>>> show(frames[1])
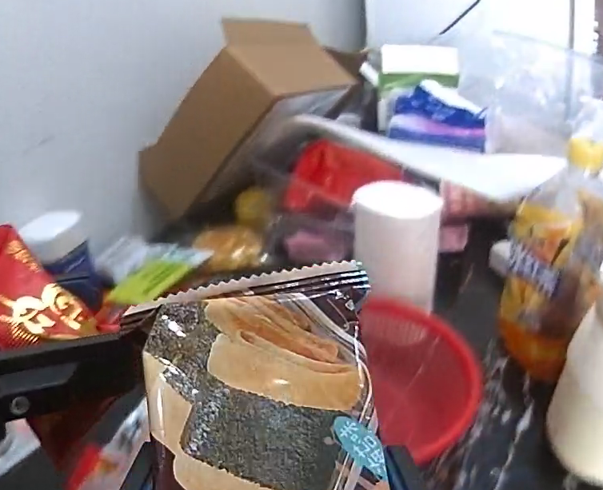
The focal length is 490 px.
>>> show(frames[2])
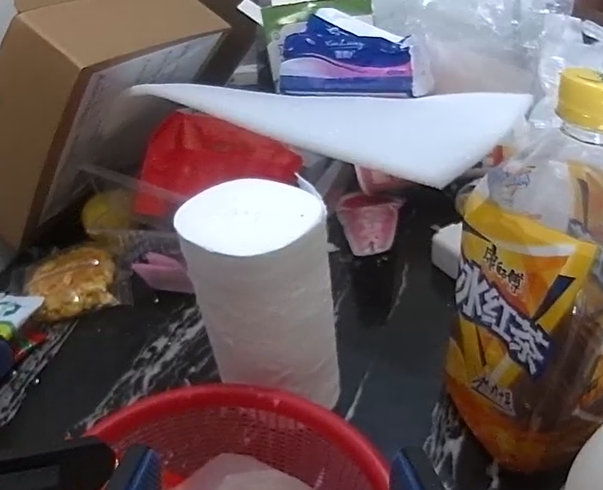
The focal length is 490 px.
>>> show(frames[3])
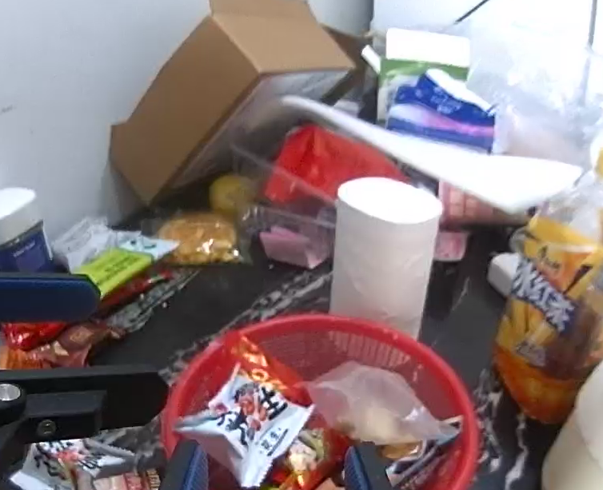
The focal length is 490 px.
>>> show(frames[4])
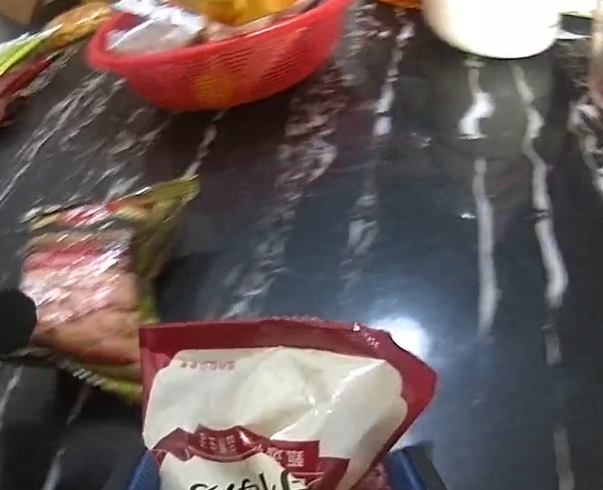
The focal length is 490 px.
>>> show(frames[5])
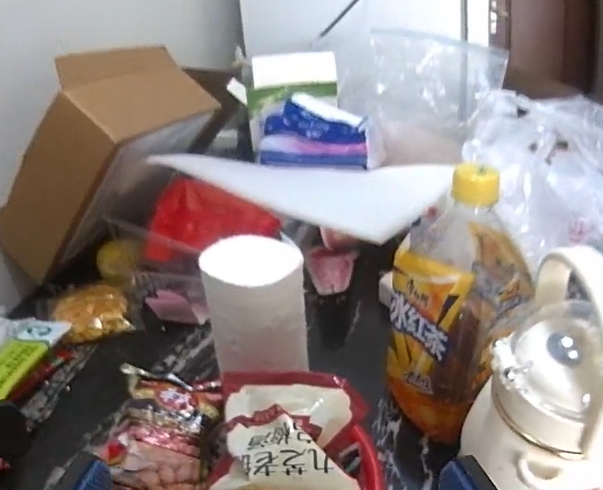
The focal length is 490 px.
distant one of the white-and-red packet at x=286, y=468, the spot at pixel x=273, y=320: the spot at pixel x=273, y=320
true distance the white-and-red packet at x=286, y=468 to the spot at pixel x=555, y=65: 152.4 inches
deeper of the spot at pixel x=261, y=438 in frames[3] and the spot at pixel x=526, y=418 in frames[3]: the spot at pixel x=526, y=418 in frames[3]
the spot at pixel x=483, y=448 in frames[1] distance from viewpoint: 12.8 inches
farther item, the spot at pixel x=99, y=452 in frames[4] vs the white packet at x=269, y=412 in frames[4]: the spot at pixel x=99, y=452 in frames[4]
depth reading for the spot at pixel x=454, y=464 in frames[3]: 9.2 inches
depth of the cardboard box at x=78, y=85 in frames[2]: 12.8 inches
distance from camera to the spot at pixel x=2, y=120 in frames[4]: 14.3 inches
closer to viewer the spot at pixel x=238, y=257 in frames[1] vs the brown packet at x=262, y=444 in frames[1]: the brown packet at x=262, y=444 in frames[1]
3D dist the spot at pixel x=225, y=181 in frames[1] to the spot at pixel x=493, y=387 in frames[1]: 16.3 inches
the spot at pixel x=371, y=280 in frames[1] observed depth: 16.5 inches
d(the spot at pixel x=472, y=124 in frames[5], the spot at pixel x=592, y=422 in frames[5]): 19.2 inches
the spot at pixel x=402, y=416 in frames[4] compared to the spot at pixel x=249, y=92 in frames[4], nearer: the spot at pixel x=402, y=416 in frames[4]
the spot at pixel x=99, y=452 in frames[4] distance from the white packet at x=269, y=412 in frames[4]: 3.6 inches
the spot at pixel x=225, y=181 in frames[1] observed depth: 24.9 inches
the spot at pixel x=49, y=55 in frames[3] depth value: 18.1 inches
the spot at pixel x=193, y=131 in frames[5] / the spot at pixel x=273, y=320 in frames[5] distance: 14.0 inches
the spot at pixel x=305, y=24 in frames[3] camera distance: 23.2 inches
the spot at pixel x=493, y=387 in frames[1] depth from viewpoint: 15.0 inches
